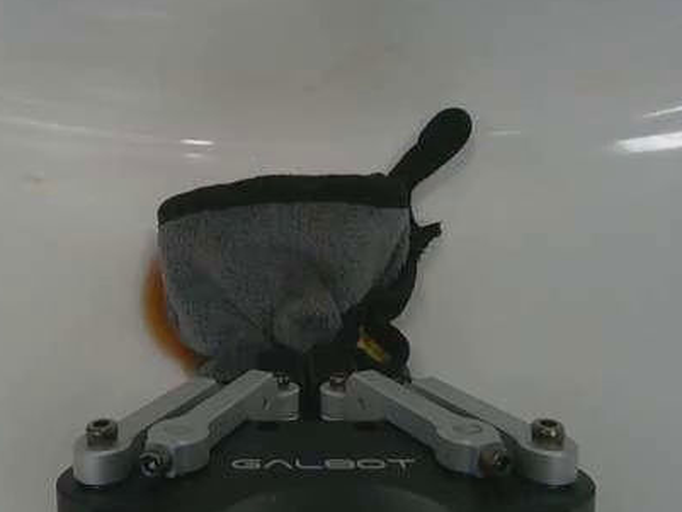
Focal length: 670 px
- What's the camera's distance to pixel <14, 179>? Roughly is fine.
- It's 0.24 metres away.
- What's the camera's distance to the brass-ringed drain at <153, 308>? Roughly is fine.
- It's 0.24 metres away.
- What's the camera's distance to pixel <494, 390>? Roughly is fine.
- It's 0.25 metres away.
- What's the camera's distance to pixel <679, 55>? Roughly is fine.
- It's 0.24 metres away.
